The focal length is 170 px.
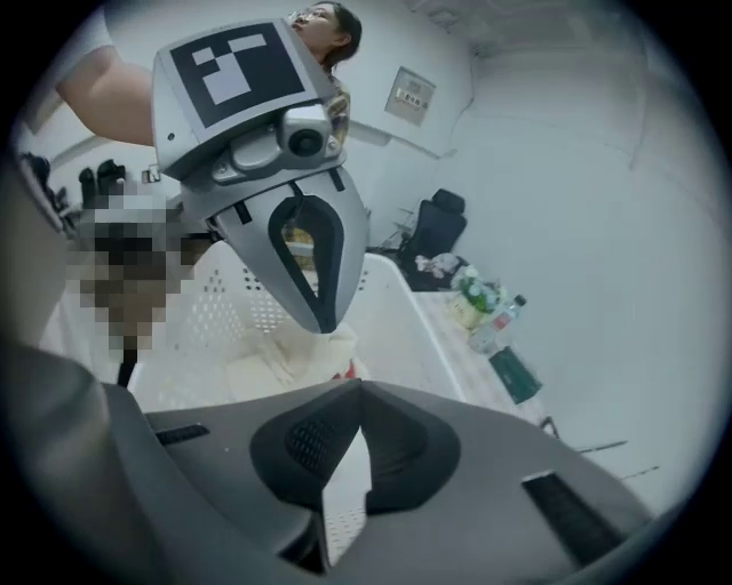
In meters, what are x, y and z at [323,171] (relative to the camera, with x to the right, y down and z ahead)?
(-0.031, -0.086, 0.109)

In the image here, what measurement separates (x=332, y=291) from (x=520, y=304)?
18.20 inches

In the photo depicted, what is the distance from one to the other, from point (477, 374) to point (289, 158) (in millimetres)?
551

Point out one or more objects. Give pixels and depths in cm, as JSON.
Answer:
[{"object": "laundry", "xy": [279, 357], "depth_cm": 26.5}]

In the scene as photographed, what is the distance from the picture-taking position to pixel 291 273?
0.108 meters

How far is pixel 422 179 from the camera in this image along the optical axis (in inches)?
67.84

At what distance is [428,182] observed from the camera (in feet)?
5.764

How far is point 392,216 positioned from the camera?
6.464 feet

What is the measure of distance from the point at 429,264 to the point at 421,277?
0.492ft

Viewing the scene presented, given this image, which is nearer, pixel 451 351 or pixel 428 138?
pixel 451 351

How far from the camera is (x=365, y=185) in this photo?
5.390ft

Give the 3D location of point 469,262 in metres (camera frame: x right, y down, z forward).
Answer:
(0.975, -0.266, 1.469)

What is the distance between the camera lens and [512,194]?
1011mm

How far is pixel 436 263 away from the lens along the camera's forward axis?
140.6 centimetres

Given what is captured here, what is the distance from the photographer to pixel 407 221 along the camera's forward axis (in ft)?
6.740

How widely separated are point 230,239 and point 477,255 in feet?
5.630

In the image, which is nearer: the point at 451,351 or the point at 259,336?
the point at 259,336
